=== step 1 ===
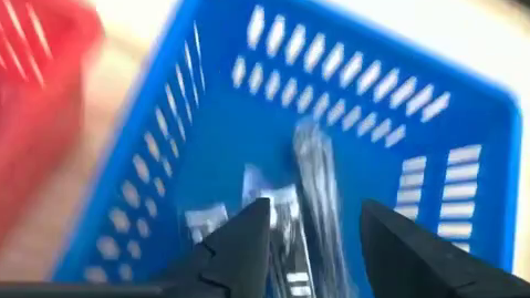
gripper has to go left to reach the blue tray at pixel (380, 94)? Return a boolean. false
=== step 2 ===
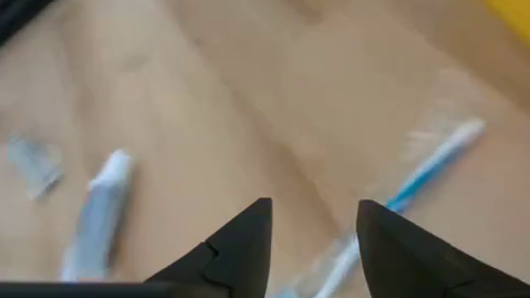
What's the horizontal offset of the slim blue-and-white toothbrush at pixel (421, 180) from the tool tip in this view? right: 2.2 inches
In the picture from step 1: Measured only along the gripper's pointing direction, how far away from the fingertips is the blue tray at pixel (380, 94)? 1.4 inches
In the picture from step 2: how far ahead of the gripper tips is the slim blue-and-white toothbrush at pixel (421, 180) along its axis 2.6 inches
